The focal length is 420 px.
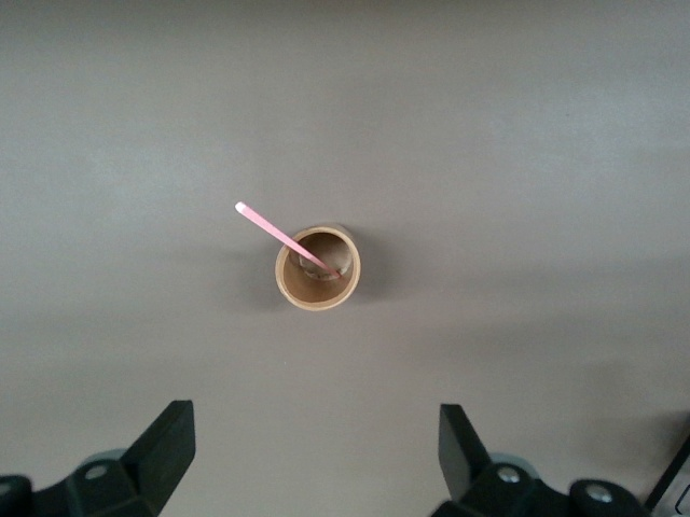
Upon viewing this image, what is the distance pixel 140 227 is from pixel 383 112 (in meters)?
0.332

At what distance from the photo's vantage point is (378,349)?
0.541m

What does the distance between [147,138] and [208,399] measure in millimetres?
342

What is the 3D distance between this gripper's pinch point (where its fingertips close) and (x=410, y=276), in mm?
377

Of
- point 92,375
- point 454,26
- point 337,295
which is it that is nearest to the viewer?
point 337,295

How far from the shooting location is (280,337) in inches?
21.25

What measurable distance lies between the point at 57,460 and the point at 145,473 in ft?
1.992

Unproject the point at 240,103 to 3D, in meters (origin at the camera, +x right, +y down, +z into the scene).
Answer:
(-0.128, -0.188, 0.499)

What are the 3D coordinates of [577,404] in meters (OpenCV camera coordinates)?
(0.306, 0.192, 0.551)

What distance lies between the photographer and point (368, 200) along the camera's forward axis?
20.25 inches

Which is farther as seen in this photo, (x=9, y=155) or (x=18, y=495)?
(x=9, y=155)

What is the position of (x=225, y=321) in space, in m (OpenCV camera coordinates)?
(-0.157, 0.079, 0.537)

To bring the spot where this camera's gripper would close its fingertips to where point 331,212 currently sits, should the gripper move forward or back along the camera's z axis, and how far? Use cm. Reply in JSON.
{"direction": "forward", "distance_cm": 35.3}

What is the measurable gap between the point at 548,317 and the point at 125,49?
0.616 meters

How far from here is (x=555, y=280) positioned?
527 millimetres

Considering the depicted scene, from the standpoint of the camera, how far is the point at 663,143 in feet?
1.648

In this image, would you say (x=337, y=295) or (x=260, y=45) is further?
(x=260, y=45)

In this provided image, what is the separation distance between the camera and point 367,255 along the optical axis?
524mm

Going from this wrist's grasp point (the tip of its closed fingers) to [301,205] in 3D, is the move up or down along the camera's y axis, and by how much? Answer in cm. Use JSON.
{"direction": "up", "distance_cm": 12.8}

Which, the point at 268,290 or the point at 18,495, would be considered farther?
the point at 268,290

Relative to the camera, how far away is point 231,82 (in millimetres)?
495

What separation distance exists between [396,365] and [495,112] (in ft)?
1.111

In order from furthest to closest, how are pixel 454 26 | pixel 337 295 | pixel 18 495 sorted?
pixel 454 26
pixel 337 295
pixel 18 495

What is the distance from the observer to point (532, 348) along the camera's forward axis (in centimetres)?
54.0

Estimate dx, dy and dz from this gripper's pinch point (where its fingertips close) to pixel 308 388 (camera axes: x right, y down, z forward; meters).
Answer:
(-0.040, 0.109, 0.386)

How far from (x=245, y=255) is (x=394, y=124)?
0.244m

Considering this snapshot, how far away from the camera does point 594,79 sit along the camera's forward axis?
49.2cm
